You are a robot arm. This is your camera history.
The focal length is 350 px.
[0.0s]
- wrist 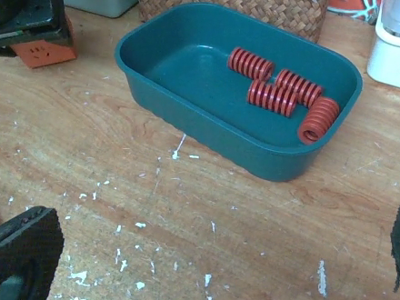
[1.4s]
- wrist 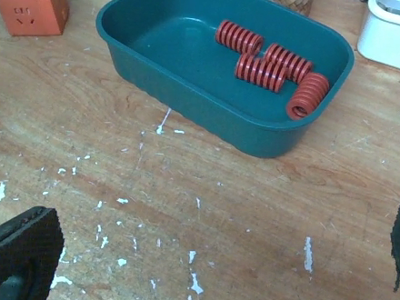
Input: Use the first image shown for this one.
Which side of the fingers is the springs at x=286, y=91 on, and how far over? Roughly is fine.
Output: 6 centimetres to the right
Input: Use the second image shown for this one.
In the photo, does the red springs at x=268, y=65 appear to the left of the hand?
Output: no
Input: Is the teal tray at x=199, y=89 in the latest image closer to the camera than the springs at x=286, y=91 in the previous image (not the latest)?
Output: yes
